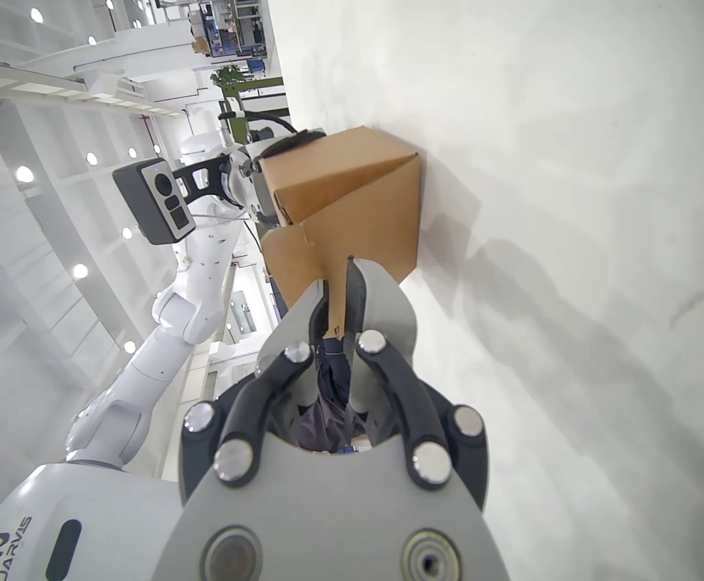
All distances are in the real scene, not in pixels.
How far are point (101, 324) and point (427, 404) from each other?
19.813 ft

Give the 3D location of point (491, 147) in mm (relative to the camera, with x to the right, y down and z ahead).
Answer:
(57, -51, 96)

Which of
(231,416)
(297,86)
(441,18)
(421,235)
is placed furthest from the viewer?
(297,86)

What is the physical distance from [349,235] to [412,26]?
0.10 meters

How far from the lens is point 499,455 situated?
0.14 meters

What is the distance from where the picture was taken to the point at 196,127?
636.1 cm

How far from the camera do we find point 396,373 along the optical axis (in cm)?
7.1

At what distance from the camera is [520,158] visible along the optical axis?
0.279ft

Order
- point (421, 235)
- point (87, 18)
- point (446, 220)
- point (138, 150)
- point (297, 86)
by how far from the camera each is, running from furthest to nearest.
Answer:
1. point (138, 150)
2. point (87, 18)
3. point (297, 86)
4. point (421, 235)
5. point (446, 220)

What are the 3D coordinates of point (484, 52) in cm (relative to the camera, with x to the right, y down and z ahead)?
(5.0, -8.0, 8.5)

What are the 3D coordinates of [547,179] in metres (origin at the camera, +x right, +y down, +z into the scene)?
(0.064, -0.032, 0.078)

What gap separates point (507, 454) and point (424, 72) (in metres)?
0.20

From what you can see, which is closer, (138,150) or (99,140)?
(99,140)

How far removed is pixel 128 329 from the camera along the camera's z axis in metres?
4.73

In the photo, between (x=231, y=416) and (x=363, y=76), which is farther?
(x=363, y=76)

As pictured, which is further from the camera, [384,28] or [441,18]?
[384,28]

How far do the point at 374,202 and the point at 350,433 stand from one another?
2.653 feet

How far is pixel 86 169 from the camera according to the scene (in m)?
4.37

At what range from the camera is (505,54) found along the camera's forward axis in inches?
3.07

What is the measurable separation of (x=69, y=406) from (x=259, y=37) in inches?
261.03

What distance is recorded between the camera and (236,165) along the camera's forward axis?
25.4cm

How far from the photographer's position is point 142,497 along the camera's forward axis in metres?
0.34

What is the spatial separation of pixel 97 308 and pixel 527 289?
617.6 centimetres
